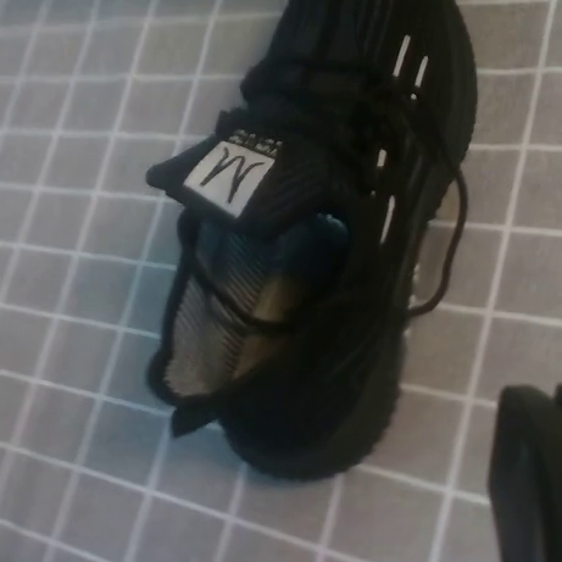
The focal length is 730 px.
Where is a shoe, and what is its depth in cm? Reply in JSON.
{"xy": [313, 192], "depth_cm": 28.8}
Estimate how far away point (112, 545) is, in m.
0.372
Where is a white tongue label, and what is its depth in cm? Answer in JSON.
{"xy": [232, 171], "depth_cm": 29.1}
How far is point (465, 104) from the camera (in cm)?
34.4
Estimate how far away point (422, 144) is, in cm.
32.3
